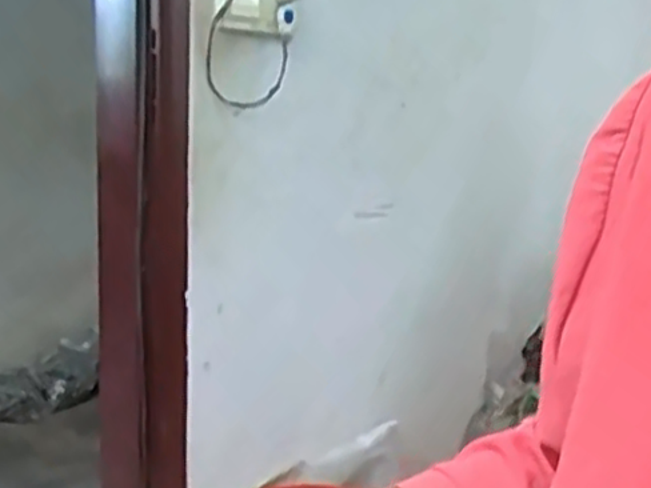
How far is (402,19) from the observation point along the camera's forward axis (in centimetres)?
190.3

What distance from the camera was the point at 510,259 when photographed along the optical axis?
2.342 m

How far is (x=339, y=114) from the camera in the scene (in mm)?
1765

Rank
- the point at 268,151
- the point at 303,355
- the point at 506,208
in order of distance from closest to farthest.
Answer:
1. the point at 268,151
2. the point at 303,355
3. the point at 506,208

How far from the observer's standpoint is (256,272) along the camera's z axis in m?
1.676

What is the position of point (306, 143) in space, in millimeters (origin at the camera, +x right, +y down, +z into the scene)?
(-40, -207, 1684)

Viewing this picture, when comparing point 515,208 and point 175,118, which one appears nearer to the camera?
point 175,118

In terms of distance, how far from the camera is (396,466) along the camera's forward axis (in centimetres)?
204.9

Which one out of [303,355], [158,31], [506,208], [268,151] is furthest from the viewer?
[506,208]

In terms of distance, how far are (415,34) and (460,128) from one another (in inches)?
11.73

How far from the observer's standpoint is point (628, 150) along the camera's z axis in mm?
272

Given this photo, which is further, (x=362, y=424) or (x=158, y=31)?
(x=362, y=424)

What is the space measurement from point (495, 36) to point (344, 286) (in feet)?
2.680

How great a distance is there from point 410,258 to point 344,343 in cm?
28.5

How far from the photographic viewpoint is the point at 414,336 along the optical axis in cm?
205.9

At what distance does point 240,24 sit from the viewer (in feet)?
4.898

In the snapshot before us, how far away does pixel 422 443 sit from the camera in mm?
2100

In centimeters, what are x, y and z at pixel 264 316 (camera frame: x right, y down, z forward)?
(-12.8, 15.3, 172.1)

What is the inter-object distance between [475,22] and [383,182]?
0.525m

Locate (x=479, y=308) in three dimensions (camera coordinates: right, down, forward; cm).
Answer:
(42.2, 17.7, 225.3)

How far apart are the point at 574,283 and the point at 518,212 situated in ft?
6.937

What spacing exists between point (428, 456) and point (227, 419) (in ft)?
2.142

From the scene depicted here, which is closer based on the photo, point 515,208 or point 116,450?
point 116,450
